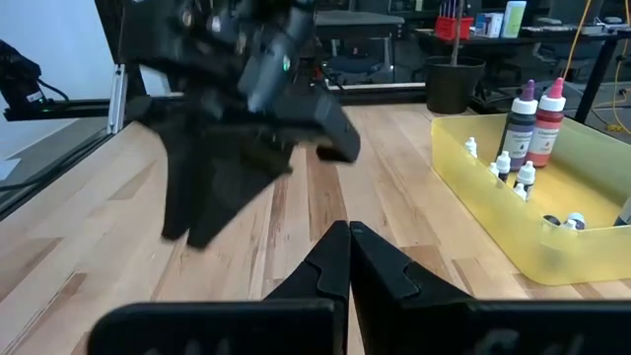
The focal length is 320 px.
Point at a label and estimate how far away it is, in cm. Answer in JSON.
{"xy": [544, 134], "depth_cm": 42.8}
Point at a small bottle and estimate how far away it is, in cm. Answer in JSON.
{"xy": [525, 178], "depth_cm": 36.8}
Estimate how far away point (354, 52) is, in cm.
327.7
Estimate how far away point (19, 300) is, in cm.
27.5
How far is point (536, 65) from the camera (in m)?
3.127
